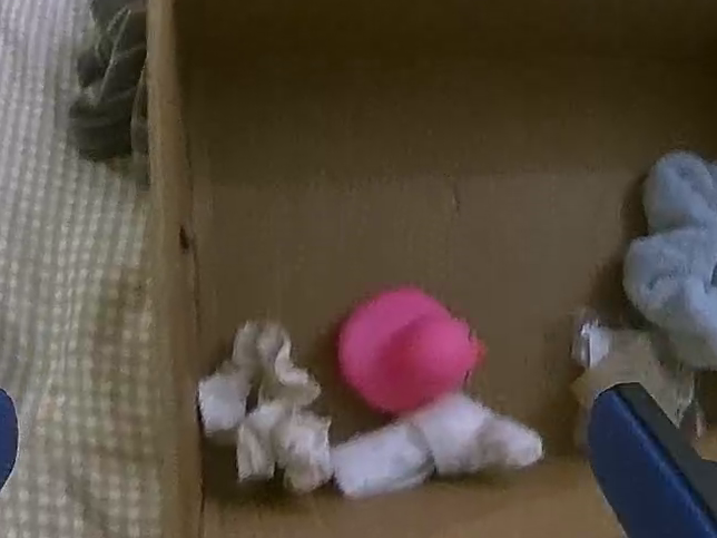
Of the pink toy and the dark cloth at (115,51), the shallower in depth is the pink toy.
The distance from the blue fluffy cloth at (699,256) to the dark cloth at (115,51) is 10 in.
Measured across, the pink toy comes to 2 in.
Straight-line distance, the cream patterned scrunchie at (272,413) to the pink toy at (404,344): 2 in.
